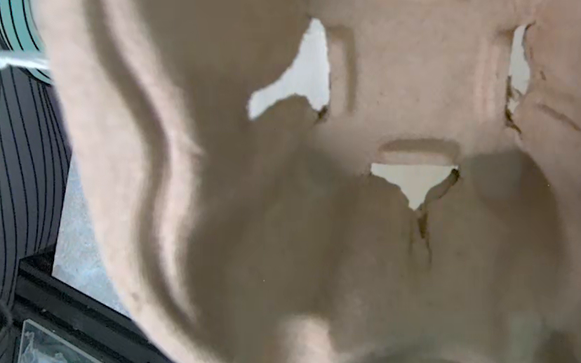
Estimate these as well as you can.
If I drew a straight line from the pulp carrier seen at (417, 91) to pixel (224, 23), how long would it be (inches)?
1.7
Which one is less deep in the scene, pixel (124, 130) or pixel (53, 284)?
pixel (124, 130)
What's the camera depth reading for the pulp carrier seen at (417, 91) (inches)?
3.8
Of the two, pixel (426, 45) and pixel (88, 53), which is closest to the camera?
pixel (88, 53)
depth of pixel (154, 248)
Answer in inches.
3.2
Where along the depth axis is pixel (224, 23), counting from the camera (inches)?
3.0
Can you tell how far pixel (39, 233) is from the camera (inches)?
27.1
